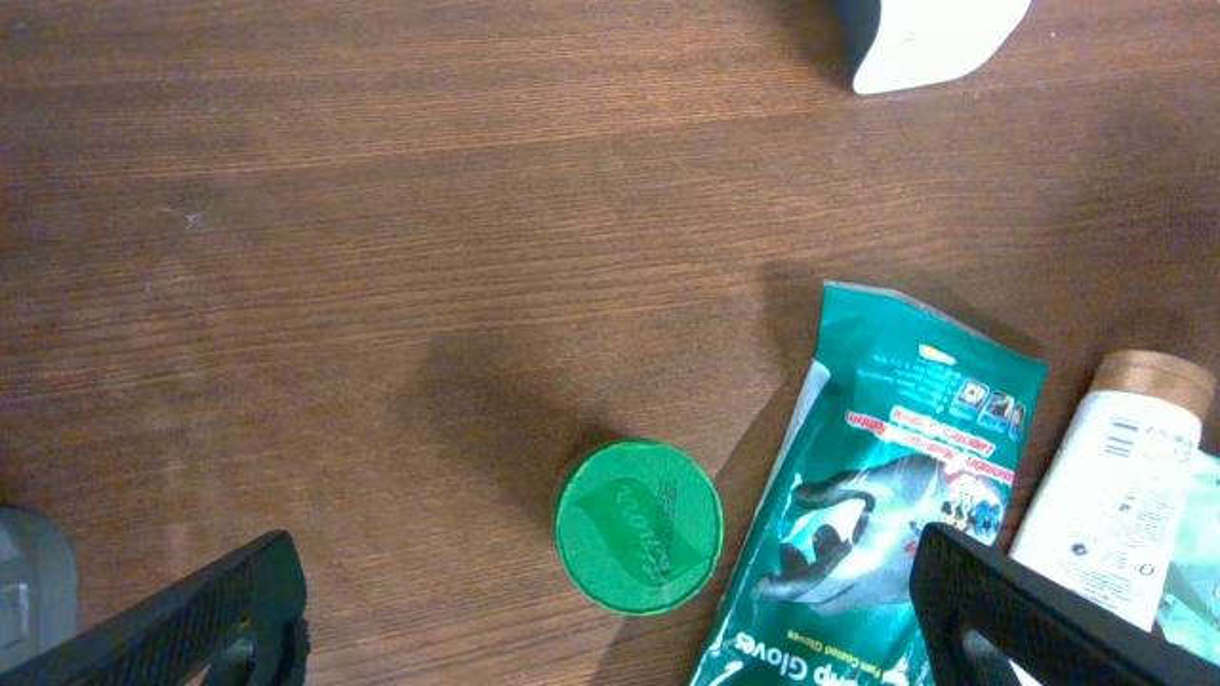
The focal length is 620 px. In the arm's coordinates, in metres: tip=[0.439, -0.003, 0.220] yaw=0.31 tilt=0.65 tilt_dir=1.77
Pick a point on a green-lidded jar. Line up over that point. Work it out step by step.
Green-lidded jar: at (639, 528)
Spot straight below the gripper: (576, 503)
Gap right in the picture ≈ 0.024 m
Gap up in the picture ≈ -0.009 m
Picture right, in the arm's axes = (cos(yaw), sin(yaw)) = (cos(0.31), sin(0.31)) = (0.952, 0.305)
Picture up, in the arm's axes = (-sin(yaw), cos(yaw)) = (-0.305, 0.952)
Move = gap right · picture right + gap up · picture up = 0.024 · (0.952, 0.305) + (-0.009) · (-0.305, 0.952) = (0.026, -0.001) m
Target = tip + move = (0.439, -0.003) + (0.026, -0.001) = (0.465, -0.004) m
Distance to move = √(0.026² + (-0.001)²) = 0.026 m
Lined up to begin with (within 0.02 m)? 0.026 ≥ 0.02, so no
